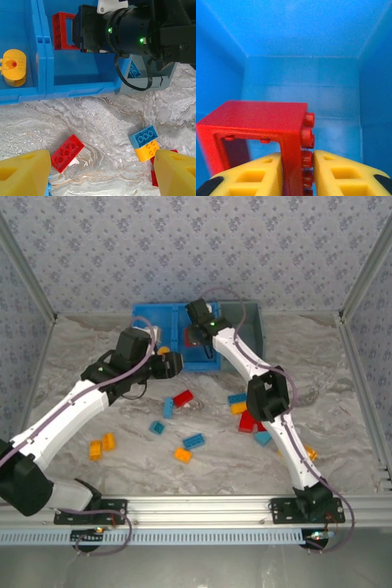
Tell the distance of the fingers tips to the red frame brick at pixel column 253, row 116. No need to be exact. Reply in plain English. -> The fingertips are 4 centimetres from the red frame brick at pixel column 253, row 116.
